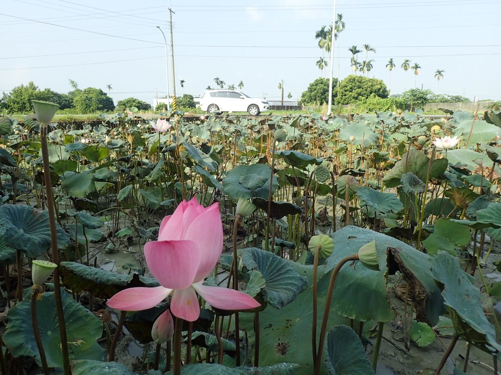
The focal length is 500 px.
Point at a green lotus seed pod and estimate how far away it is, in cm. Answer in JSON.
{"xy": [369, 256], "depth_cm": 82.1}
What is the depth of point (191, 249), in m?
0.653
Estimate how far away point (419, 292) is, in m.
1.000
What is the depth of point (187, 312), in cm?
67.5
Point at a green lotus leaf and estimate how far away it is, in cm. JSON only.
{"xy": [50, 331], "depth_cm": 114.9}
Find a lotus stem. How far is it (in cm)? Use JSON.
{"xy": [314, 303], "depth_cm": 102.5}
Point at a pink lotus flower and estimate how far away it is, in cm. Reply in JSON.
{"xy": [184, 265], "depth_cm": 66.1}
